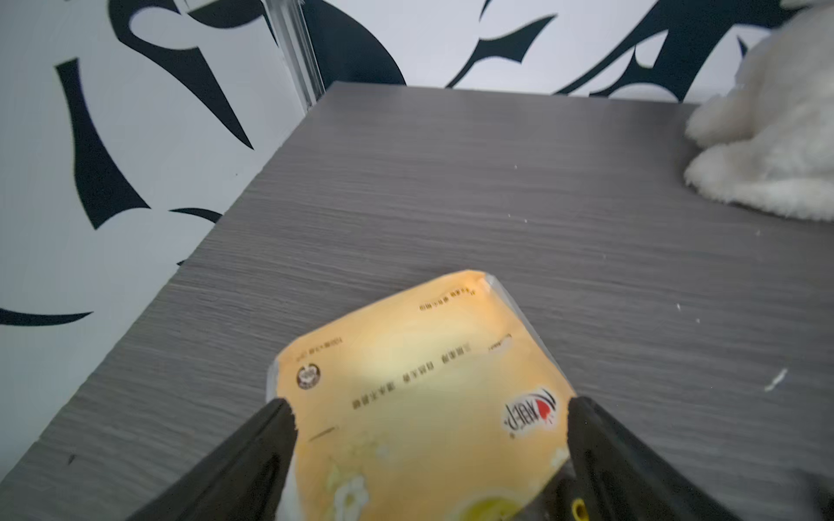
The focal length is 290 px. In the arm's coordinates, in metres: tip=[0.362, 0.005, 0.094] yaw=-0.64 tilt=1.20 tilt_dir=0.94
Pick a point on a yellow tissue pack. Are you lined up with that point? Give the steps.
Yellow tissue pack: at (427, 391)
Spot straight below the gripper: (427, 440)
Error right in the image ≈ 0.000 m
Error up in the image ≈ 0.018 m
Image right, in the arm's axes = (cos(yaw), sin(yaw)) = (cos(-0.64), sin(-0.64)) = (0.802, -0.597)
Image up, in the arm's axes = (-sin(yaw), cos(yaw)) = (0.597, 0.802)
Move = error right × image right + error up × image up = 0.000 × (0.802, -0.597) + 0.018 × (0.597, 0.802) = (0.011, 0.014) m
Goal = tip + move = (0.362, 0.005) + (0.011, 0.014) = (0.373, 0.019) m
Length of the move = √(0.011² + 0.014²) = 0.018 m
Lined up (within 0.02 m)? 0.018 < 0.02, so yes
